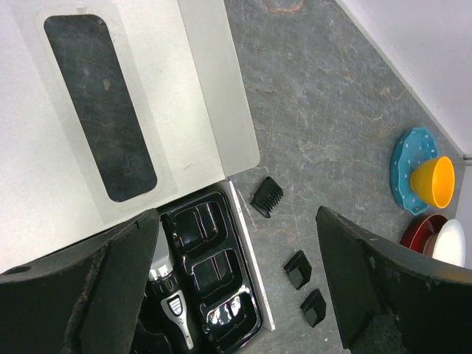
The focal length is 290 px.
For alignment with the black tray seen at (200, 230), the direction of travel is left.
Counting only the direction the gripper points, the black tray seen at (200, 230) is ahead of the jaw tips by 0.073m.
